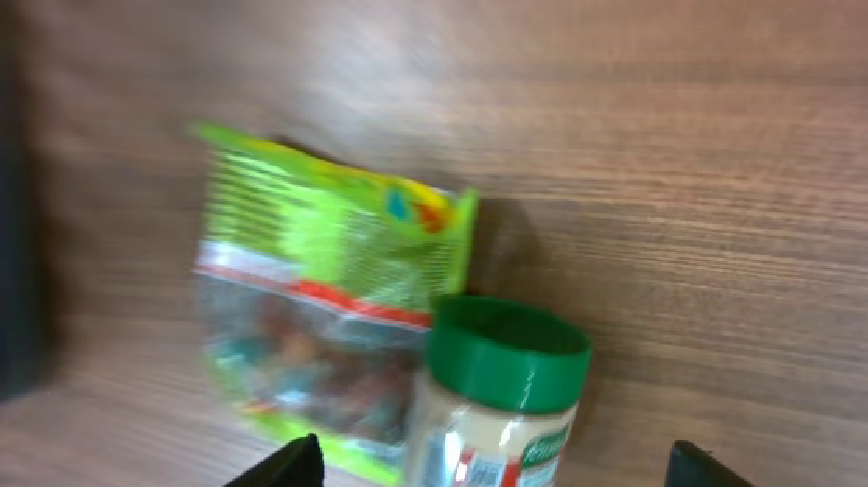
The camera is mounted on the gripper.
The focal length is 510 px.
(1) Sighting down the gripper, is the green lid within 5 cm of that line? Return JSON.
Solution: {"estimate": true}
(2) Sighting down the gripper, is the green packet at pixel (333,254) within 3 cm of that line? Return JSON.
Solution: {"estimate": false}
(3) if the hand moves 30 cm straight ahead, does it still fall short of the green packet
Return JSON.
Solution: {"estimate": false}
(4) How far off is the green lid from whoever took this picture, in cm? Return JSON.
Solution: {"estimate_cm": 17.8}
